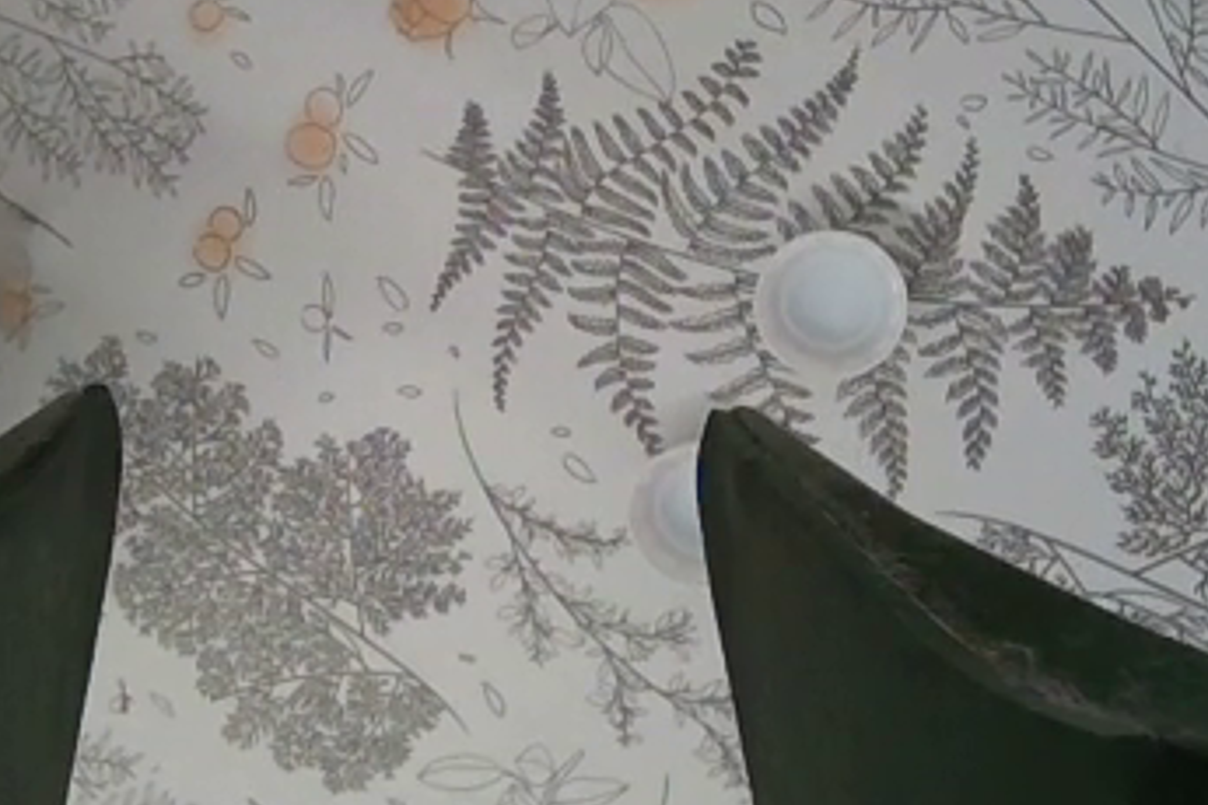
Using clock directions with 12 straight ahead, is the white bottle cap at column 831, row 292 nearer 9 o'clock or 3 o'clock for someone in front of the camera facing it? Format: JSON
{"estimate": "9 o'clock"}
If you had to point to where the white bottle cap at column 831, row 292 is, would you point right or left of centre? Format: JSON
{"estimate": "right"}
